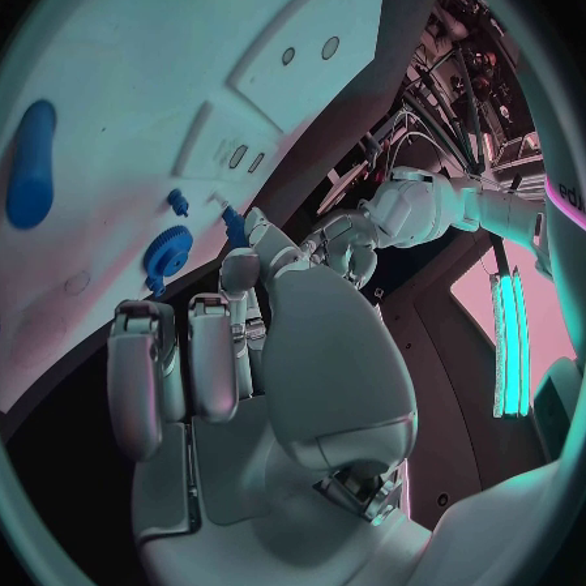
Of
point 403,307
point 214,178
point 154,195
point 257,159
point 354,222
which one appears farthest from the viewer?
point 403,307

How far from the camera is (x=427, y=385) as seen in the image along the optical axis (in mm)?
1370

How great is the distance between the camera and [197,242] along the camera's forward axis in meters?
0.216

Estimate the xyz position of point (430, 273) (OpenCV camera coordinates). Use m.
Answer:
(2.224, -0.247, 2.369)

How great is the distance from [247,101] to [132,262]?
156 millimetres

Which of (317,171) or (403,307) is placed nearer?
(317,171)

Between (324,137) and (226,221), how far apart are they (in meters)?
0.226

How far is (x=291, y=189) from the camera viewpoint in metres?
0.399

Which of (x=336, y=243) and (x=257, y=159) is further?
(x=336, y=243)

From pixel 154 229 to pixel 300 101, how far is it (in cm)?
17.5

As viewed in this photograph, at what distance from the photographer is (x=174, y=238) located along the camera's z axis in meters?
0.146

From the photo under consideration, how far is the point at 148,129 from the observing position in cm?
6.2

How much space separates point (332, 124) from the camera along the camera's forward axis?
0.257m

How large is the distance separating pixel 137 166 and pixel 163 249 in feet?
0.272

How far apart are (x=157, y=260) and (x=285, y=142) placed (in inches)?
7.41

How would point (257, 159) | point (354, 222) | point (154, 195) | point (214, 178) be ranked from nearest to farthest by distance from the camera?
point (154, 195) → point (214, 178) → point (257, 159) → point (354, 222)

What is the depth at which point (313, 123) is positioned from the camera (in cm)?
21.1

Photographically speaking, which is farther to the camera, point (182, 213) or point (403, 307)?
point (403, 307)

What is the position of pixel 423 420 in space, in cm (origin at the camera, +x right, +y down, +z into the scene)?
(117.0, 90.0, 116.9)

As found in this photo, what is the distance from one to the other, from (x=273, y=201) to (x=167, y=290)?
256mm

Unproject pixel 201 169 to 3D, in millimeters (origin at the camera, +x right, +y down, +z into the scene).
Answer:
(-73, -81, 117)

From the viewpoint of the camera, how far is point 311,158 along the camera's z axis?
1.068 ft

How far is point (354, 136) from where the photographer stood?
1.332 feet
